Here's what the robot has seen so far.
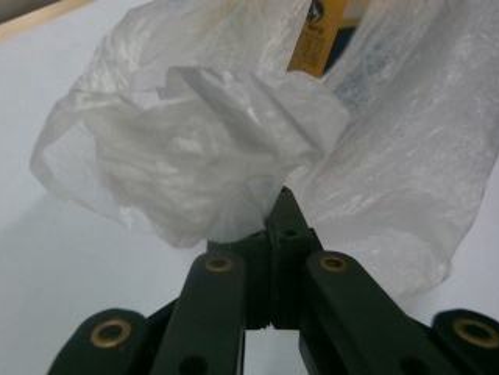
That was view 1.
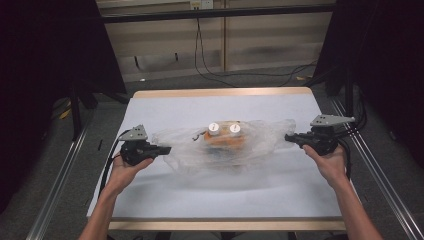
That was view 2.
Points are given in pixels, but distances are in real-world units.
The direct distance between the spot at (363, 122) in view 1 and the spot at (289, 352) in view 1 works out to 116 millimetres.
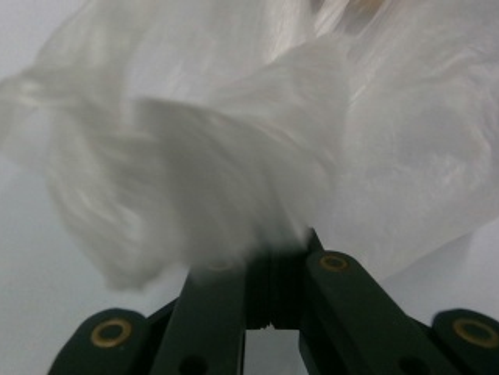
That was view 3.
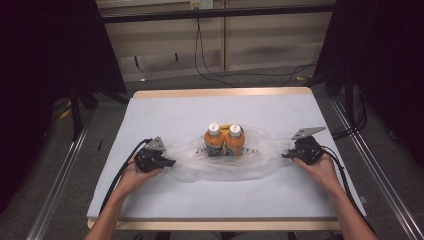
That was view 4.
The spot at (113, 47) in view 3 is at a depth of 136 millimetres.
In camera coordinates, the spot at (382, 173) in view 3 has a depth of 137 millimetres.
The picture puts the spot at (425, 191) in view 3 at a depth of 136 millimetres.
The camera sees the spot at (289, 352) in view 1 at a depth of 171 millimetres.
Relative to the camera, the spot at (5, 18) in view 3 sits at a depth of 148 millimetres.
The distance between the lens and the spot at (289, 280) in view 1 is 80 millimetres.
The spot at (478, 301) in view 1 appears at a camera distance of 204 millimetres.
